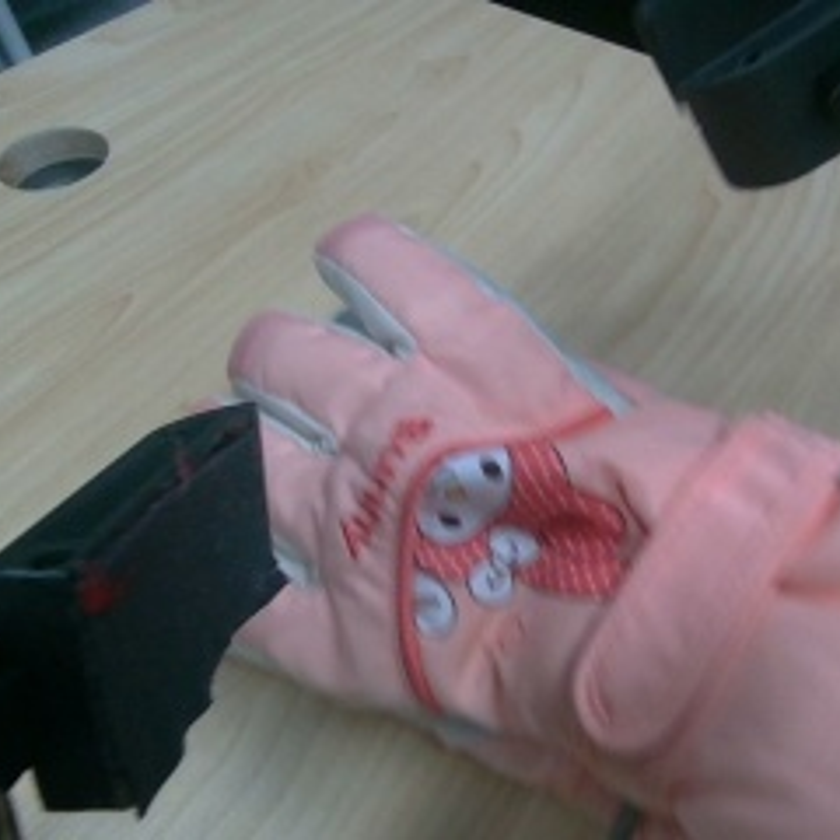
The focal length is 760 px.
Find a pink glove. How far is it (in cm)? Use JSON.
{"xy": [586, 561], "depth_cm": 14.8}
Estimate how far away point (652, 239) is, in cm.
33.1
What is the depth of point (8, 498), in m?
0.24
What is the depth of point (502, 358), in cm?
16.9
